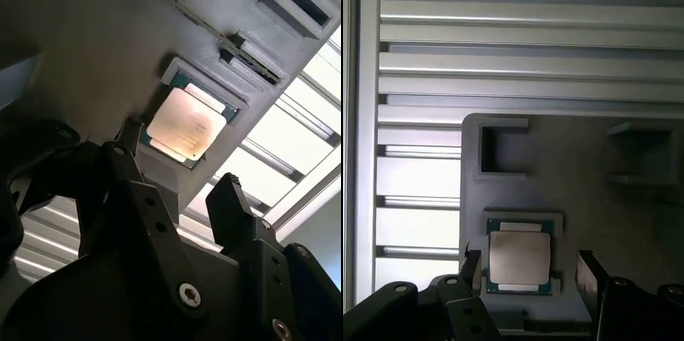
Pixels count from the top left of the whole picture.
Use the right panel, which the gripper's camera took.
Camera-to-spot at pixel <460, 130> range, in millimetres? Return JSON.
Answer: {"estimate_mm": 215}
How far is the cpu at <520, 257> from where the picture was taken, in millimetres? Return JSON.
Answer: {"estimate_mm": 196}
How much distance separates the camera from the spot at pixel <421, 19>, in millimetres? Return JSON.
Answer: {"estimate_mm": 213}
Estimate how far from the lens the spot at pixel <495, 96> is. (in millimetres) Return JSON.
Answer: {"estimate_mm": 215}
